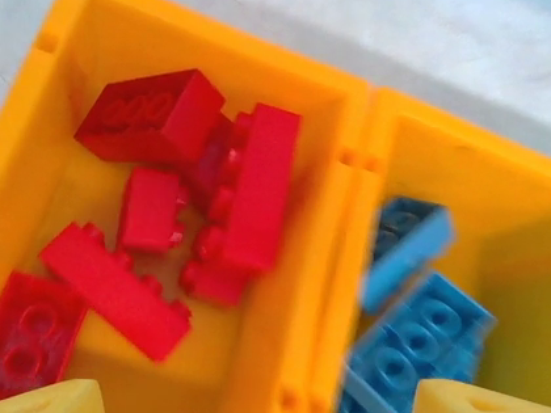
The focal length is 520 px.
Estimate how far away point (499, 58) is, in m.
0.329
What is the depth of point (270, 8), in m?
0.293
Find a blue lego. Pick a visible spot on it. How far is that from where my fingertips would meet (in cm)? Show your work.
Where the fingertips would meet: at (259, 407), depth ≈ 9.3 cm
Blue lego: at (438, 328), depth ≈ 21.8 cm
Ahead = object depth - fingertip depth = 21.8 - 9.3 = 12.5 cm
Right of the fingertips ≈ 7.7 cm
Down from the fingertips ≈ 1.4 cm
Straight-line distance = sqrt(ahead^2 + right^2 + down^2) = sqrt(12.5^2 + 7.7^2 + 1.4^2) = 14.7 cm
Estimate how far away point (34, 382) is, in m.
0.193
